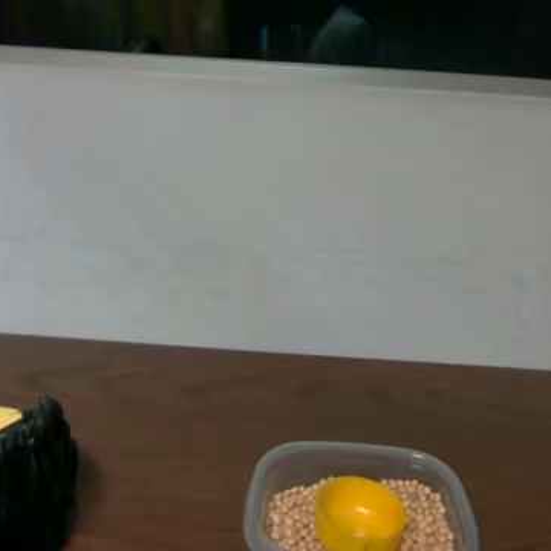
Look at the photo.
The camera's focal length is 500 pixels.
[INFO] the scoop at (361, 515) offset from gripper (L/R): 37 mm to the right
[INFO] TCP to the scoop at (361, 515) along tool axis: 189 mm
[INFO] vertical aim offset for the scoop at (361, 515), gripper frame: 245 mm down
